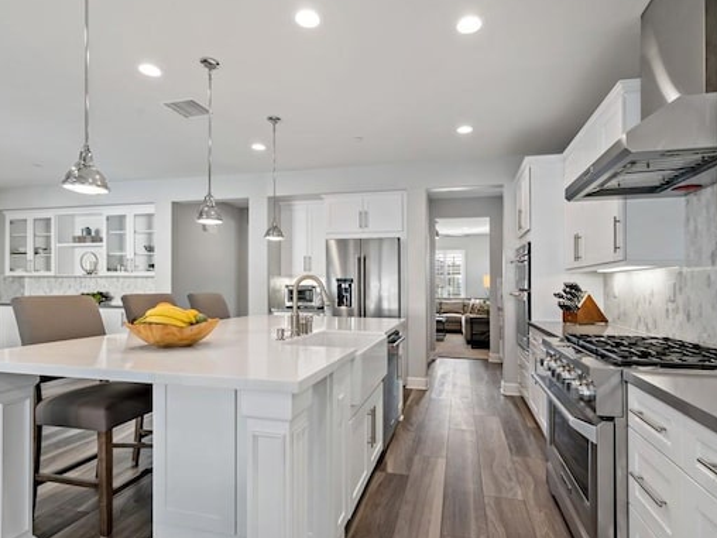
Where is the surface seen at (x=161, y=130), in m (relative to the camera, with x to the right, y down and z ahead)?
(-1.88, -1.32, 4.04)

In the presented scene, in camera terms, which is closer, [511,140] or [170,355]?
[170,355]

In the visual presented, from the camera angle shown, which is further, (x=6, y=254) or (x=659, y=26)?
(x=6, y=254)

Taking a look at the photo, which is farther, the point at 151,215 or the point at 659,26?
the point at 151,215

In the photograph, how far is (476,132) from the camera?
13.4ft

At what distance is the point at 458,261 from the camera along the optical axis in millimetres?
11962

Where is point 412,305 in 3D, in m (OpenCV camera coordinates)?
(0.64, 0.44, 5.07)

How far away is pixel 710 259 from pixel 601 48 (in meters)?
1.42

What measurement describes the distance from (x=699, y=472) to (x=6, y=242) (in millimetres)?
8628

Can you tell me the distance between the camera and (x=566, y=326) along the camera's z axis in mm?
3155

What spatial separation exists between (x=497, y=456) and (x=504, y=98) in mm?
2665

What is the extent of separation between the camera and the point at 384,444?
2951mm

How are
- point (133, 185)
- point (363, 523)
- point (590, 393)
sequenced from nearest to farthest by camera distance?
point (590, 393) < point (363, 523) < point (133, 185)

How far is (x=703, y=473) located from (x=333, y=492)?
122 centimetres

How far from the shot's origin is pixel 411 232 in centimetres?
511

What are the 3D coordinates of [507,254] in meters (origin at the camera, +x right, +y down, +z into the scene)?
(1.71, -0.16, 4.93)

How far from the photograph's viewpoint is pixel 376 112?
361 cm

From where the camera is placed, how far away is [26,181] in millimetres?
6085

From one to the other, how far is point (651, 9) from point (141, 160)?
4943 millimetres

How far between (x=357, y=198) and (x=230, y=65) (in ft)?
8.70

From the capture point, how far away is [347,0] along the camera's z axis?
7.16 ft

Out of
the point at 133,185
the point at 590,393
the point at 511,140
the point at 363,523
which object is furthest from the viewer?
the point at 133,185

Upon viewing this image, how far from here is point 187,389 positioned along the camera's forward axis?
1.75 metres
